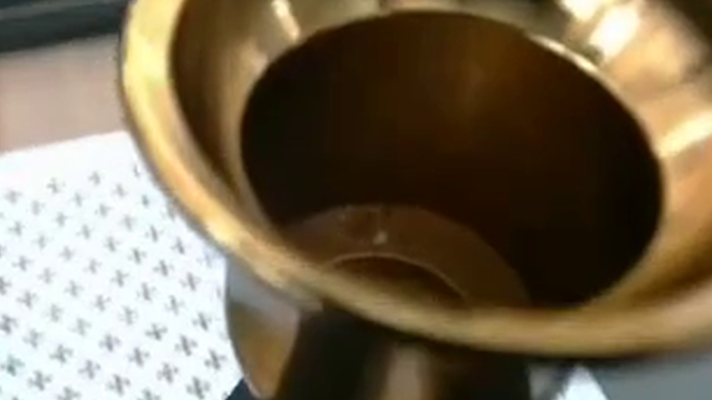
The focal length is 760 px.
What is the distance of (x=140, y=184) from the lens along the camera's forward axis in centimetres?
28.3

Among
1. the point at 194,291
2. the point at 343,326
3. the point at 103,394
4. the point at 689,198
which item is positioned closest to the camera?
the point at 343,326

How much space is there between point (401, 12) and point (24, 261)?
0.700ft

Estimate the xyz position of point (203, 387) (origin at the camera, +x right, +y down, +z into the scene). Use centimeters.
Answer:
(-4.8, 5.9, 23.3)

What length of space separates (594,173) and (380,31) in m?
0.027

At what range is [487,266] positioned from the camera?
88 mm

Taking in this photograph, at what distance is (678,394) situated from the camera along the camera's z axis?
1.390 metres

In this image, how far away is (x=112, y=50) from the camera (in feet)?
1.754

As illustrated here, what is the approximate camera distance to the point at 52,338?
0.774 ft

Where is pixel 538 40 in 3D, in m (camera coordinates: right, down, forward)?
(0.019, -0.016, 0.084)

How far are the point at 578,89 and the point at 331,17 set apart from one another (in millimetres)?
27

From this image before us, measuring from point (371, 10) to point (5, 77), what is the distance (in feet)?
1.615

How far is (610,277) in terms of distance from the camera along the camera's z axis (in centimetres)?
7.8

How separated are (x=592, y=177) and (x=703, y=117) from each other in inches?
0.46

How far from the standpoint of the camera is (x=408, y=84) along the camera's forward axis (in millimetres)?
86

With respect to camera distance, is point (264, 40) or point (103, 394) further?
point (103, 394)

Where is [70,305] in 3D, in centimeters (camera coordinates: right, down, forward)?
(-9.6, 3.6, 24.5)

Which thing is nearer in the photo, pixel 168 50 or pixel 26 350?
pixel 168 50

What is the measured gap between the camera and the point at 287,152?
82mm

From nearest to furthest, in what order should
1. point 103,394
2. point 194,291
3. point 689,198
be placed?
point 689,198, point 103,394, point 194,291

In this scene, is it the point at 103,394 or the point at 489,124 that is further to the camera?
the point at 103,394

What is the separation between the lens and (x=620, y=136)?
8.1 centimetres

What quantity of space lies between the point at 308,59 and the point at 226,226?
0.113 feet
